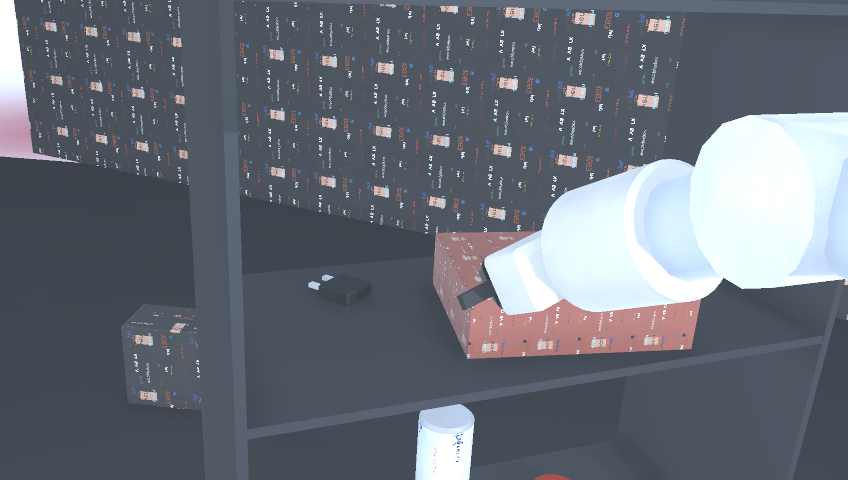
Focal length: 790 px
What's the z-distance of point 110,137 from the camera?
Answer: 428.8 cm
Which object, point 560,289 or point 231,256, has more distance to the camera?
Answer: point 231,256
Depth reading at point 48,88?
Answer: 436.5 cm
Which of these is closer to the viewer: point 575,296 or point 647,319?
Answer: point 575,296
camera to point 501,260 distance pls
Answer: 42.4 cm
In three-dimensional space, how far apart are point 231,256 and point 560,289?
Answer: 23.0 cm
